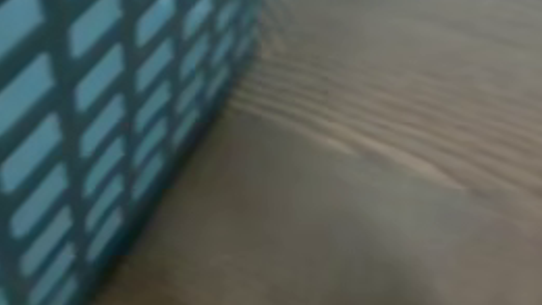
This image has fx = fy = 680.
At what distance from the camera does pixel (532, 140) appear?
Around 40.3 cm.

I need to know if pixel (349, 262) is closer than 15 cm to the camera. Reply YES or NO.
NO

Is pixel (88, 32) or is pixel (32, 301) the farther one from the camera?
Pixel (32, 301) sits farther back.

